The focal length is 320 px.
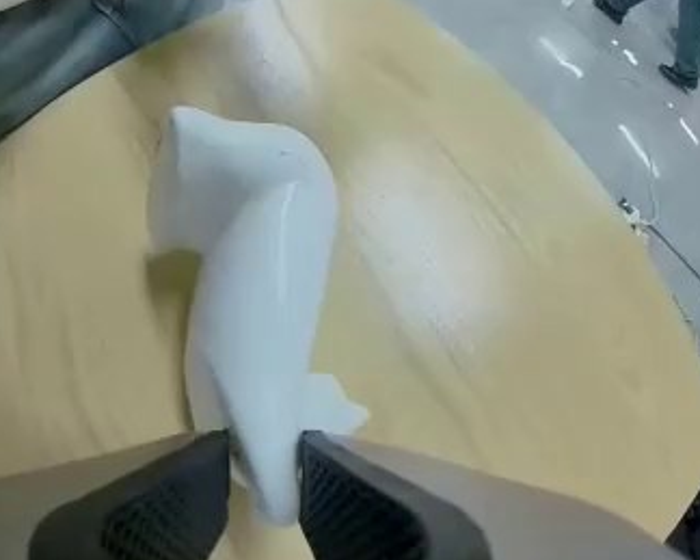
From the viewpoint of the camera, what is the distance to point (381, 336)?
0.678 feet

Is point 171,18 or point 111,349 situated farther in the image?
point 171,18

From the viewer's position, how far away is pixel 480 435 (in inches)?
8.10

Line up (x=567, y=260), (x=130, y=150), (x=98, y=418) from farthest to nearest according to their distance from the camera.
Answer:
(x=567, y=260) → (x=130, y=150) → (x=98, y=418)

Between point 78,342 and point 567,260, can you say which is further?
point 567,260

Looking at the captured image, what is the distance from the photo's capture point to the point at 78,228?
0.19 meters

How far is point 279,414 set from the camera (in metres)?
0.10

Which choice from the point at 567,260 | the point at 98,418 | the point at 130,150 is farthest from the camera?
the point at 567,260

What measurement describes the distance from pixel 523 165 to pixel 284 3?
10.56 inches

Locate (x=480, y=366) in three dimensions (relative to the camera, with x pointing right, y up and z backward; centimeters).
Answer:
(8.8, -5.6, -21.5)

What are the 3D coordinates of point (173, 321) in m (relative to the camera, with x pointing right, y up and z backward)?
(-0.110, -0.027, -0.185)

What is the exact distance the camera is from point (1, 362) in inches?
6.10

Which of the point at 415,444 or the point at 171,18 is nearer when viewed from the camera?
the point at 415,444

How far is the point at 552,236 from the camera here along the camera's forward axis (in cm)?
24.3

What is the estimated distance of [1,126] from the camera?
0.595 feet

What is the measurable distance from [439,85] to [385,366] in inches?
9.00

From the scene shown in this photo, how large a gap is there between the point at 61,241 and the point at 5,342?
3.72 inches

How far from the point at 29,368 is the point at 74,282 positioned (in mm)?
77

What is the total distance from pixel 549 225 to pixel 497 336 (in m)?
0.10

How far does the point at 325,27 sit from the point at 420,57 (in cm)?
9.1

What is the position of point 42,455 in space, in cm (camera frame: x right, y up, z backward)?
(-21.2, -13.2, -15.1)

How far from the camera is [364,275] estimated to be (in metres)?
0.21

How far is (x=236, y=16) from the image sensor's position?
0.822 ft
